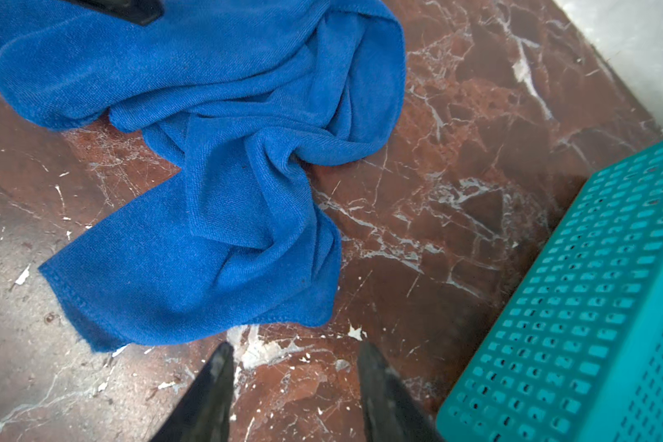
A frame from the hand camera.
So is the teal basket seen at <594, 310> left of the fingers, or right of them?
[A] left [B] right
B
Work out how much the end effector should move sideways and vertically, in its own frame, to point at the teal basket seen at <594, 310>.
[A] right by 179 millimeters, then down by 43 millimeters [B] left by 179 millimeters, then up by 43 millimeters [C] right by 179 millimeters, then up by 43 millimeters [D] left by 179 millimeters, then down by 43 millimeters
A
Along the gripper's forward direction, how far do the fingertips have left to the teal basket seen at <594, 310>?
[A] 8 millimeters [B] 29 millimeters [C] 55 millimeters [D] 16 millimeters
C
